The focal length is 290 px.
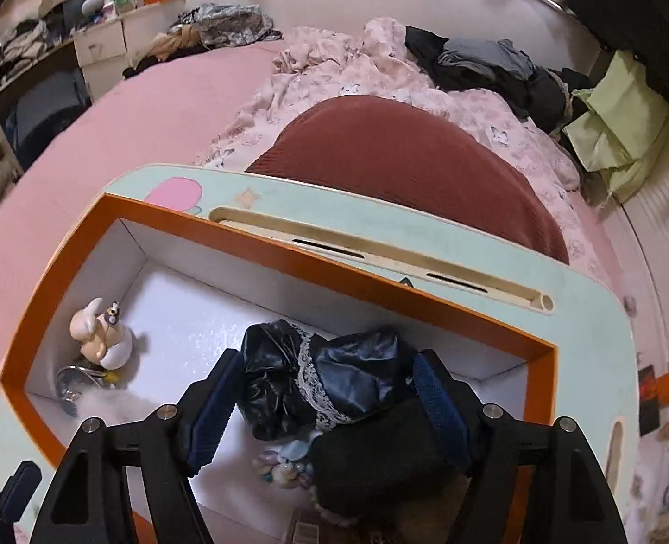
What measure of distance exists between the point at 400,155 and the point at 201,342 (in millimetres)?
205

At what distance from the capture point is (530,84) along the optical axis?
2.026 feet

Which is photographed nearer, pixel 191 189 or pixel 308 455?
pixel 308 455

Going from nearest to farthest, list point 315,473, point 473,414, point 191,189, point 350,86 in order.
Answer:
point 473,414, point 315,473, point 191,189, point 350,86

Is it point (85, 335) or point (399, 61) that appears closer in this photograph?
point (85, 335)

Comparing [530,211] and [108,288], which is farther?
[530,211]

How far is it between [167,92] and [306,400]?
933 millimetres

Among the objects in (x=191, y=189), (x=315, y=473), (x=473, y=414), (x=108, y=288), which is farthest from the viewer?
(x=191, y=189)

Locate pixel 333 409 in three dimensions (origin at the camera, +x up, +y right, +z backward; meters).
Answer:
(-0.052, 0.000, -0.100)

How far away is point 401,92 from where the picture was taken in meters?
0.45

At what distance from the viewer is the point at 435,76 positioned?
66.7 centimetres

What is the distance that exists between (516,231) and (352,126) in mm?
174

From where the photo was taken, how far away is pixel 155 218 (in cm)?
12.4

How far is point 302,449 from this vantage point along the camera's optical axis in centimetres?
10.7

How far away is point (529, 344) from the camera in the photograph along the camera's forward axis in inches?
3.91

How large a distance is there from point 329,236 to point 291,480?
155 millimetres

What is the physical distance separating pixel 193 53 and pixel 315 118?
111.5 centimetres

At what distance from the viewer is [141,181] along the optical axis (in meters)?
0.22

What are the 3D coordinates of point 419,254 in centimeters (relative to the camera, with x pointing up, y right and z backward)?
(1.3, 6.0, -19.7)

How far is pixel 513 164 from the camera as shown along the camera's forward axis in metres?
0.48

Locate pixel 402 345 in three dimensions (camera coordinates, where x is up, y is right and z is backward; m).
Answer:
(-0.030, 0.028, -0.113)

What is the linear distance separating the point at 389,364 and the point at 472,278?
0.396 ft

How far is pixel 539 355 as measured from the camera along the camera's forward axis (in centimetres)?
10.0
